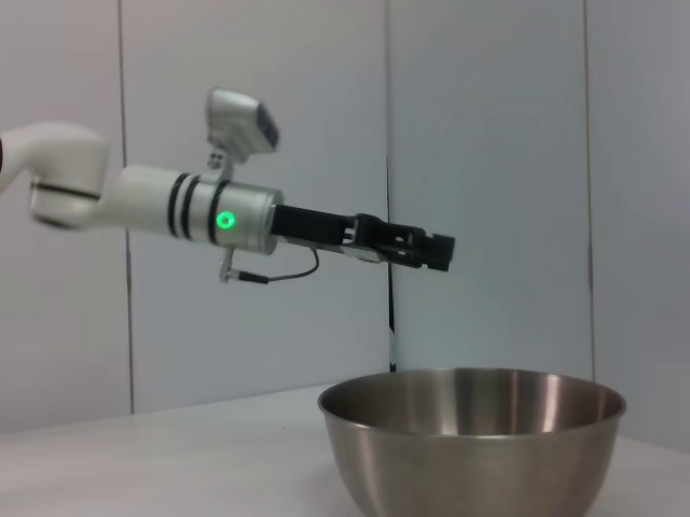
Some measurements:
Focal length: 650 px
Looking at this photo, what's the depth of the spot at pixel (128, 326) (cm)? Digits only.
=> 82.6
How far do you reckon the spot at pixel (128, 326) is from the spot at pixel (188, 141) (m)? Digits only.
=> 0.250
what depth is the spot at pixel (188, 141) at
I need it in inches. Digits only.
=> 33.6
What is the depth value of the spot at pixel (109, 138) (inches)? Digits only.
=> 31.7
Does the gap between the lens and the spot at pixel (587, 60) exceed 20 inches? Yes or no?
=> yes
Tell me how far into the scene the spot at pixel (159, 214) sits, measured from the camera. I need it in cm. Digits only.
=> 55.4
